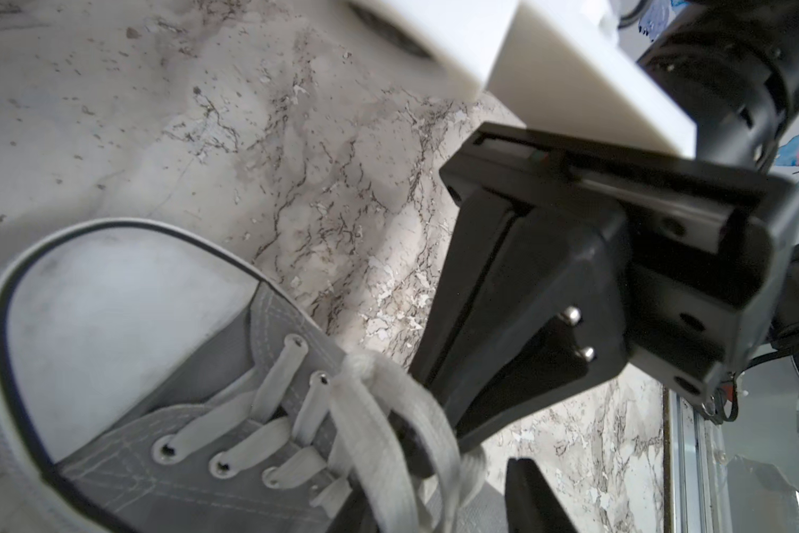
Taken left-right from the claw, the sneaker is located 79 millimeters left.
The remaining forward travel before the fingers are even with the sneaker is 14 millimeters.
